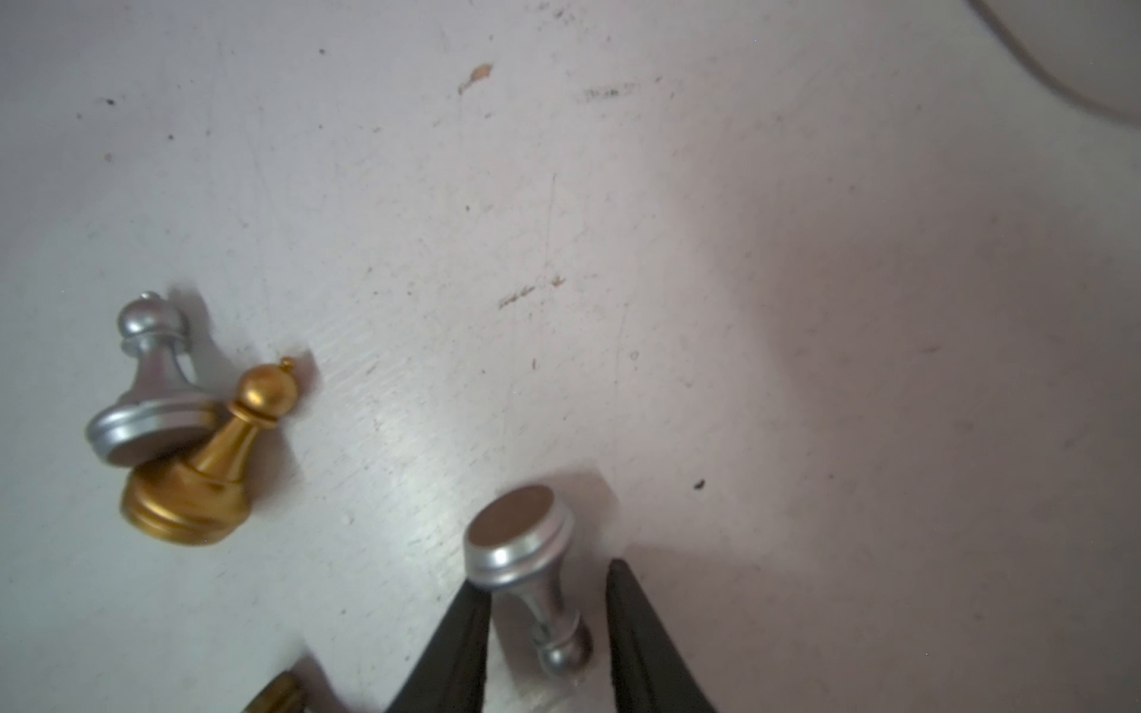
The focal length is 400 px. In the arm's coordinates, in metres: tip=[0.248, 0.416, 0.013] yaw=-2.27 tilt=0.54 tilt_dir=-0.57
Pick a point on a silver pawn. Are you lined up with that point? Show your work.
Silver pawn: at (525, 549)
Going straight down, the gripper lands at: (553, 582)
Gap right in the picture ≈ -0.005 m
Gap up in the picture ≈ 0.012 m
Picture right, in the arm's axes = (cos(yaw), sin(yaw)) = (cos(-2.27), sin(-2.27)) = (-0.644, -0.765)
Picture up, in the arm's axes = (-sin(yaw), cos(yaw)) = (0.765, -0.644)
Move = gap right × picture right + gap up × picture up = -0.005 × (-0.644, -0.765) + 0.012 × (0.765, -0.644) = (0.012, -0.004) m
New position = tip + move = (0.248, 0.416) + (0.012, -0.004) = (0.260, 0.412) m
Distance to move = √(0.012² + (-0.004)²) = 0.013 m
Lined up (within 0.02 m)? 0.013 < 0.02, so yes
